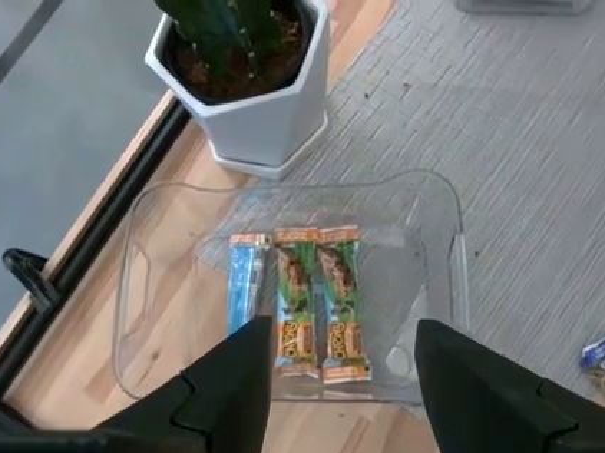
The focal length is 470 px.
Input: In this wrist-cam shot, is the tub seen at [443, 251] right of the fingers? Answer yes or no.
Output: Yes
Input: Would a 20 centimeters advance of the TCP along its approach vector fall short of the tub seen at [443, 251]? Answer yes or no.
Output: Yes
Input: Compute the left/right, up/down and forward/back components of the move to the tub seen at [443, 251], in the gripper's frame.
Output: 11.6 centimeters right, 8.7 centimeters down, 32.6 centimeters forward
